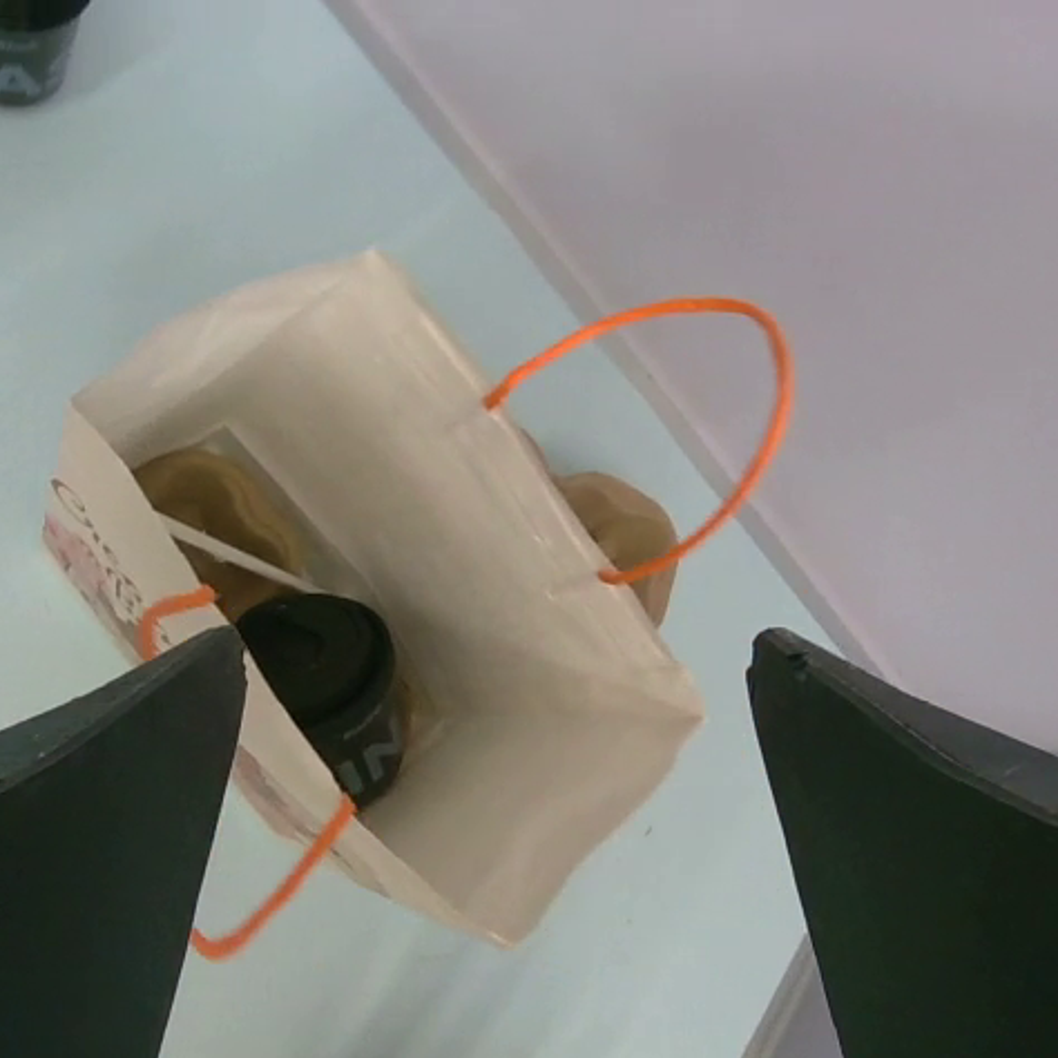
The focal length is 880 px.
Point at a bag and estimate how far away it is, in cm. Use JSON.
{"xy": [320, 378], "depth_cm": 36.9}
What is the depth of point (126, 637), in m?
0.423
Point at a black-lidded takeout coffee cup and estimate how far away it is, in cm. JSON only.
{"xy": [3, 50], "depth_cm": 42.3}
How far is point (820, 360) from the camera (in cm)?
58.5
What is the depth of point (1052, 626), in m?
0.620
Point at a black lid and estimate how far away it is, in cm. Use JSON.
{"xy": [320, 648], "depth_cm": 42.3}
